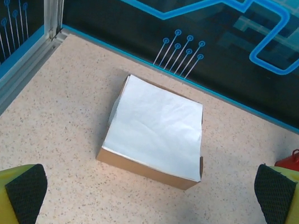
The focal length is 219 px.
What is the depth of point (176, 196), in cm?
45.4
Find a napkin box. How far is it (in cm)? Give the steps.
Location: (156, 131)
Edges: (110, 115), (201, 147)
Size in the image = √((201 − 110)² + (147 − 115)²) = 96 px
Real size ≈ 20.9 cm
Depth = focal length × real size ÷ size in the image = 219 × 20.9 ÷ 96 = 47.7 cm
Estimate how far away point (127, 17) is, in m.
0.60
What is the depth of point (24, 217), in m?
0.08
